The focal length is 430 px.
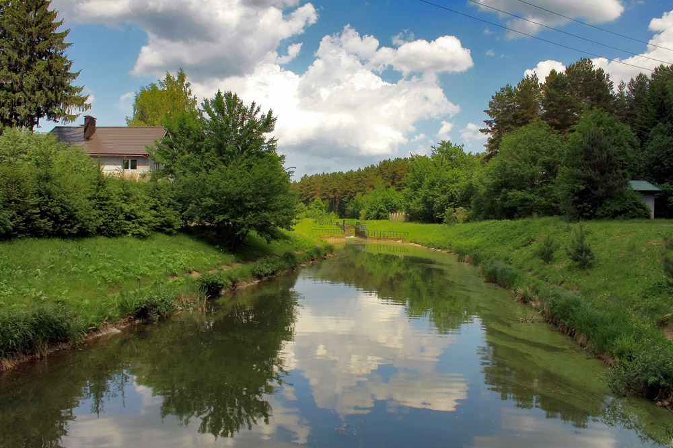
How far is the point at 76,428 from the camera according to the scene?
21.2ft

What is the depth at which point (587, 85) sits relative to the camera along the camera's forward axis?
4309 cm

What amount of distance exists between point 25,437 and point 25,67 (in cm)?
3280

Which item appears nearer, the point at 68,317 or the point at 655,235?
the point at 68,317

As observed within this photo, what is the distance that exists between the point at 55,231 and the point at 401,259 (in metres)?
24.4

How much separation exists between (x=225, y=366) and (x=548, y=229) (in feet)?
68.8

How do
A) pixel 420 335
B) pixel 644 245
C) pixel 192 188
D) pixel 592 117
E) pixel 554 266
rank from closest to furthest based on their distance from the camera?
pixel 420 335 < pixel 644 245 < pixel 554 266 < pixel 192 188 < pixel 592 117

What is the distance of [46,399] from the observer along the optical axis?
7.27m

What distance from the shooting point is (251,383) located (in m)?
8.25

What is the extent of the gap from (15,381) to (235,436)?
4575 mm

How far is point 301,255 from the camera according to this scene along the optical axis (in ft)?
94.4

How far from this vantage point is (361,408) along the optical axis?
7316mm

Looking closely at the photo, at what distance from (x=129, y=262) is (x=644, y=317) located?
600 inches

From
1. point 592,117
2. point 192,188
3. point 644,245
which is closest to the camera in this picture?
point 644,245

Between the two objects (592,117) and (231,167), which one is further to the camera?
(592,117)

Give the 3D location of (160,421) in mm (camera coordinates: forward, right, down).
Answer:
(6797, -2802, 3145)

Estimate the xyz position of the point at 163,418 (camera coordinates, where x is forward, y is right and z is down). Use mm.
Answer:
(6898, -2789, 3137)

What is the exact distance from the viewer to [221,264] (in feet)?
66.2

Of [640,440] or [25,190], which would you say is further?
[25,190]

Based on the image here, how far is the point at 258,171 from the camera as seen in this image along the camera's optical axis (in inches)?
864

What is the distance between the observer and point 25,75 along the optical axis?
29719mm

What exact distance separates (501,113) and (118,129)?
145ft

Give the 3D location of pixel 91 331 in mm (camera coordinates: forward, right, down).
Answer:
(10352, -5948, 2619)
